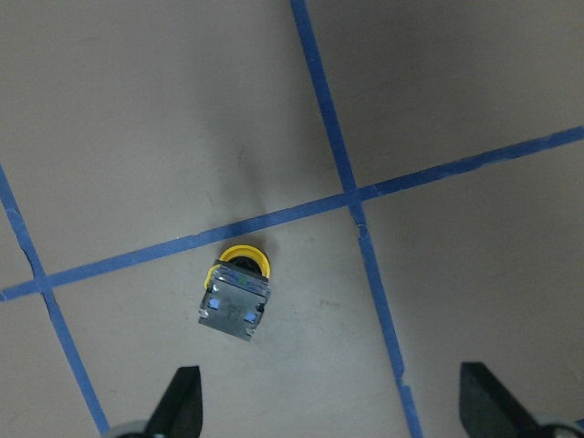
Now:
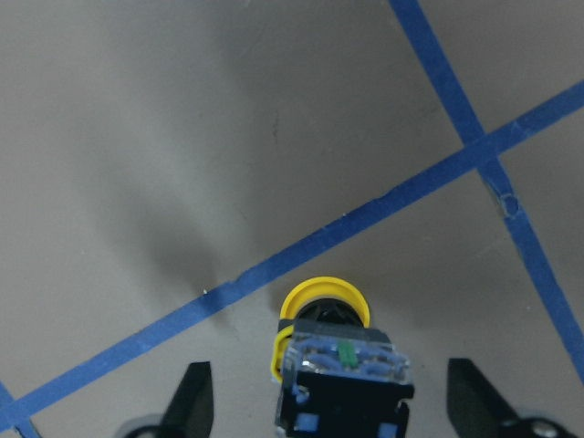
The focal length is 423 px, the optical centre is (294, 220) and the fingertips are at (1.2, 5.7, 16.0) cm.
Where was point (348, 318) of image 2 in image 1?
[252, 268]
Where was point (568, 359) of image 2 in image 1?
[379, 328]
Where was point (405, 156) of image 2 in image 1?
[309, 189]
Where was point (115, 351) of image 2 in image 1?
[115, 260]
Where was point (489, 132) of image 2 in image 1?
[359, 188]
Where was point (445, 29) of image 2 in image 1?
[346, 125]
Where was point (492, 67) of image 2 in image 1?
[367, 153]
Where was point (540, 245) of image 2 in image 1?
[375, 258]
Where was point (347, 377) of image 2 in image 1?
[235, 286]
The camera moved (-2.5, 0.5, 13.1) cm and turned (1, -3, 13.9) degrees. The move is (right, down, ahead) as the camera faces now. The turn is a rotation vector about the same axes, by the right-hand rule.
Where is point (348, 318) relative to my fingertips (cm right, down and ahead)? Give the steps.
Match in image 1: (252, 268)
Lens distortion: small
Corrected for the turn = (252, 268) rotated by (-1, 3, -13.9) degrees = (288, 281)
Parallax in x = 288 - 348 = -60 px
Pixels from centre = 288 - 294 = -6 px
Depth = (focal length × move right - pixels from centre × move ahead) / parallax = (423 × (-2.5) - (-6) × 13.1) / (-60) = (-1057.5 - (-78.6)) / (-60) = -978.9 / (-60) = 16.3 cm
Right of the camera = (x - centre x) × depth / focal length = (348 - 294) × 16.3 / 423 = 2.1 cm
Down from the camera = (y - centre y) × depth / focal length = (318 - 220) × 16.3 / 423 = 3.8 cm
Offset = (right, down, depth) - fingertips = (2.1, 3.8, 16.3) - (1.2, 5.7, 16.0) = (0.9, -1.9, 0.3) cm
Would closing now pinch that exact spot? no
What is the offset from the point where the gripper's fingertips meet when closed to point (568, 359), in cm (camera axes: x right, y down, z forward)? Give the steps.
Match in image 1: (379, 328)
Lens distortion: small
Corrected for the turn = (379, 328) rotated by (-1, 3, -13.9) degrees = (427, 311)
Parallax in x = 427 - 568 = -141 px
Pixels from centre = 427 - 294 = 133 px
Depth = (focal length × move right - pixels from centre × move ahead) / parallax = (423 × (-2.5) - 133 × 13.1) / (-141) = (-1057.5 - 1742.3) / (-141) = -2799.8 / (-141) = 19.9 cm
Right of the camera = (x - centre x) × depth / focal length = (568 - 294) × 19.9 / 423 = 12.9 cm
Down from the camera = (y - centre y) × depth / focal length = (359 - 220) × 19.9 / 423 = 6.5 cm
Offset = (right, down, depth) - fingertips = (12.9, 6.5, 19.9) - (1.2, 5.7, 16.0) = (11.7, 0.8, 3.9) cm
Would closing now pinch that exact spot? no
